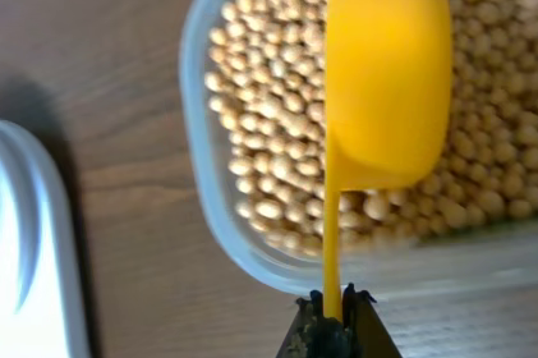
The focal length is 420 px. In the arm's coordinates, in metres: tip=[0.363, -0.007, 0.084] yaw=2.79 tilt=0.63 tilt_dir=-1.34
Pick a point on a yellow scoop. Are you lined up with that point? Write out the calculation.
Yellow scoop: at (387, 54)
Going straight down, the gripper lands at: (404, 281)
Offset right in the image: about 0.013 m (measured in the arm's xy plane; from this camera angle, the point appears left of the landing spot)
Offset up in the image: about 0.068 m
Image right, in the arm's axes = (cos(yaw), sin(yaw)) = (cos(2.79), sin(2.79)) = (-0.939, 0.344)
Image up, in the arm's axes = (-sin(yaw), cos(yaw)) = (-0.344, -0.939)
Move = offset right * image right + offset up * image up = 0.013 * (-0.939, 0.344) + 0.068 * (-0.344, -0.939) = (-0.036, -0.059) m
Goal = tip + move = (0.363, -0.007) + (-0.036, -0.059) = (0.327, -0.066) m
Length of the move = sqrt((-0.036)^2 + (-0.059)^2) = 0.069 m
Lined up (within 0.02 m)? 0.069 >= 0.02, so no
